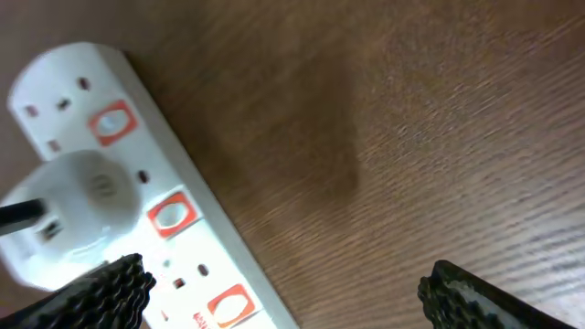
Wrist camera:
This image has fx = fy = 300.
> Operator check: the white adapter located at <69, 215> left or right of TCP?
left
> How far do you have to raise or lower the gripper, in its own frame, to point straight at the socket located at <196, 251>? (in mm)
down 29 mm
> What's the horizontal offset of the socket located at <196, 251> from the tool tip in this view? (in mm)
left 46 mm
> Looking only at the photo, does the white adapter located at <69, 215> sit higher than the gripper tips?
yes
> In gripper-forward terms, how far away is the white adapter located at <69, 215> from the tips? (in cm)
2.7 cm
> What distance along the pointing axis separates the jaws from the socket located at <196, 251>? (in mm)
42 mm
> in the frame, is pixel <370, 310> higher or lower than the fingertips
lower
